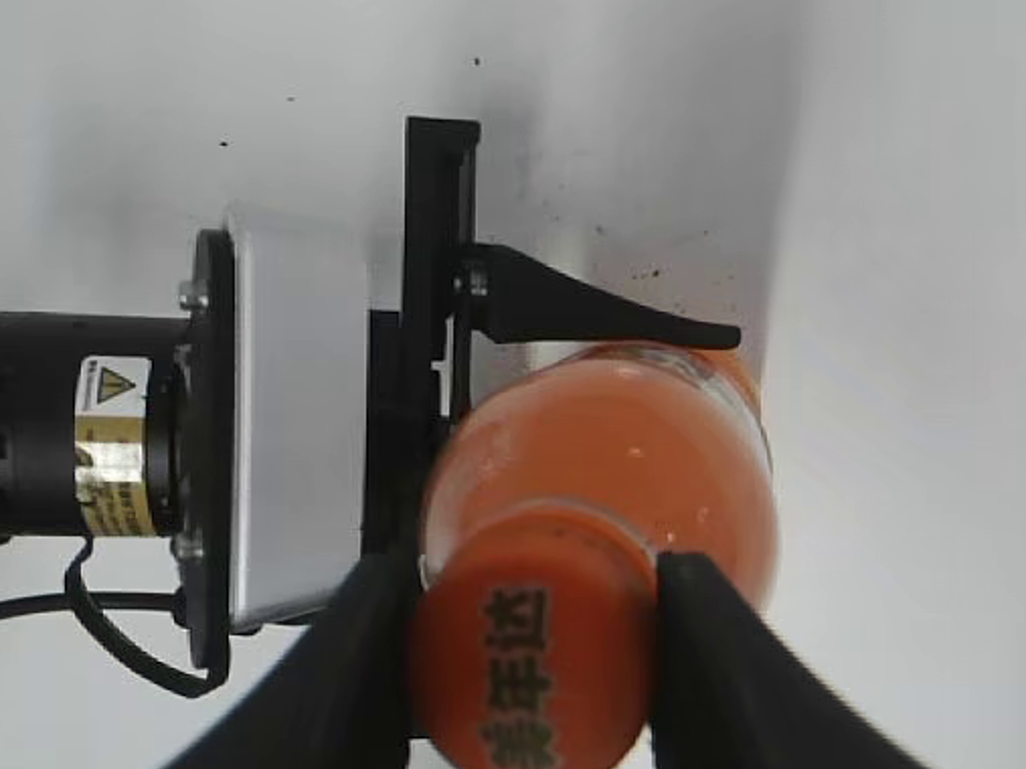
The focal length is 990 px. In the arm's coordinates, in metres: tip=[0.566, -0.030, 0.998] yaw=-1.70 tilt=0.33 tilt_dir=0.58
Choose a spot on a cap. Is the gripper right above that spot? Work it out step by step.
Cap: pixel (527, 670)
Where the gripper would land: (537, 630)
Offset right in the picture ≈ 0.002 m
Offset up in the picture ≈ 0.001 m
Picture right, in the arm's axes = (cos(yaw), sin(yaw)) = (cos(-1.70), sin(-1.70)) = (-0.129, -0.992)
Picture up, in the arm's axes = (-sin(yaw), cos(yaw)) = (0.992, -0.129)
Move = offset right * picture right + offset up * picture up = 0.002 * (-0.129, -0.992) + 0.001 * (0.992, -0.129) = (0.001, -0.002) m
Goal = tip + move = (0.566, -0.030) + (0.001, -0.002) = (0.567, -0.032) m
Length of the move = sqrt(0.001^2 + (-0.002)^2) = 0.002 m
Lined up (within 0.02 m)? 0.002 < 0.02, so yes
